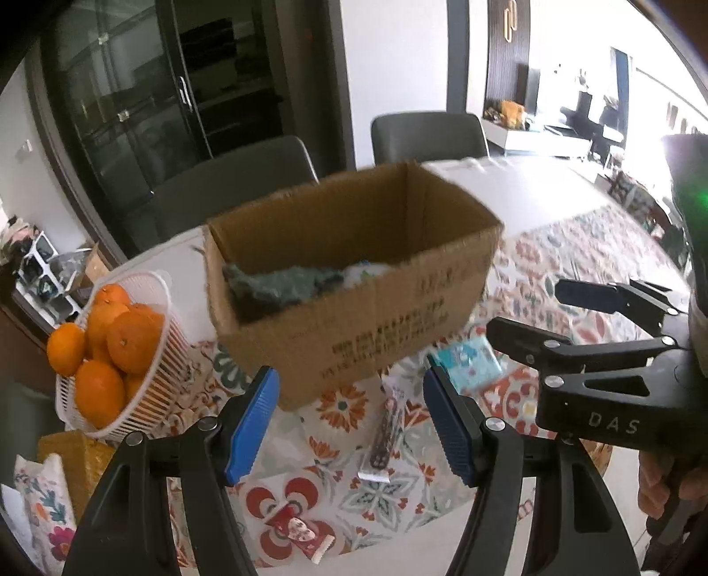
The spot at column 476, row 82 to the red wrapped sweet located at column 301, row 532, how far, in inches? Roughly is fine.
Around 125 inches
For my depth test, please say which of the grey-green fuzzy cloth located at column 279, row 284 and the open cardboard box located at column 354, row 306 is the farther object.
The grey-green fuzzy cloth
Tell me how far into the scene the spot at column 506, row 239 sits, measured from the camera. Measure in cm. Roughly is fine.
Around 40 centimeters
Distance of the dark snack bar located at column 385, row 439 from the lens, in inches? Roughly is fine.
Around 9 inches
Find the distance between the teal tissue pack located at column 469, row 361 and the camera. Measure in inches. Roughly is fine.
Around 10 inches
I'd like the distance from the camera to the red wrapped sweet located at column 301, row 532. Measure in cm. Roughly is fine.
Around 17 centimeters
